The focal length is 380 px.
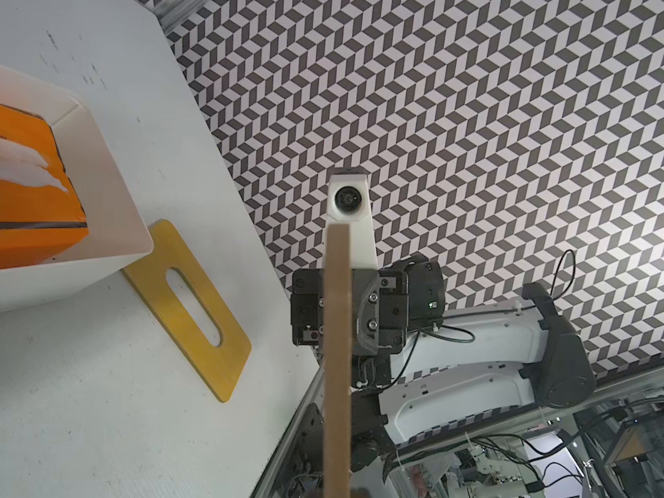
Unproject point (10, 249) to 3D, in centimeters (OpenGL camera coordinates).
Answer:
(-20.2, -0.2, -23.1)

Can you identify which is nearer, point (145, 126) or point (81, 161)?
point (81, 161)

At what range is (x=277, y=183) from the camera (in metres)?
0.845

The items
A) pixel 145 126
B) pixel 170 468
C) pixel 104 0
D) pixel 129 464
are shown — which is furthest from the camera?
pixel 104 0

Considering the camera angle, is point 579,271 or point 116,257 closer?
point 116,257

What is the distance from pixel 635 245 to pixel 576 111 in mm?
261

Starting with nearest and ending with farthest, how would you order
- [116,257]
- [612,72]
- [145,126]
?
[116,257] < [145,126] < [612,72]

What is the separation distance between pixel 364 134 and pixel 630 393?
2.321 feet

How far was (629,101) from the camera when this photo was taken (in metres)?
0.723

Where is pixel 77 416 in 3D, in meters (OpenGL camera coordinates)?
(-0.204, -0.127, -0.285)

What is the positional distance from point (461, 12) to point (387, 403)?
2.190ft

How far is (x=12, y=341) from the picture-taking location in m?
0.269

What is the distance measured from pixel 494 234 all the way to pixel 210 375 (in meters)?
0.619

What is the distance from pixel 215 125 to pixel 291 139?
0.171 metres

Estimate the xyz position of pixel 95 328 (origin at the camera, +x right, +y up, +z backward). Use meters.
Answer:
(-0.219, -0.071, -0.338)

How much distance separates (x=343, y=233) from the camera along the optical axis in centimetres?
8.1

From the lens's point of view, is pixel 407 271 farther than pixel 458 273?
No

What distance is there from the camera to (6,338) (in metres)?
0.266

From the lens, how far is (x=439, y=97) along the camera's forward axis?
775mm

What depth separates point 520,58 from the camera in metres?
0.744

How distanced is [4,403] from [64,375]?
0.048 m

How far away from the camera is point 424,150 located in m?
0.794

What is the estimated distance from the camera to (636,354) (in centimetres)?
77.8
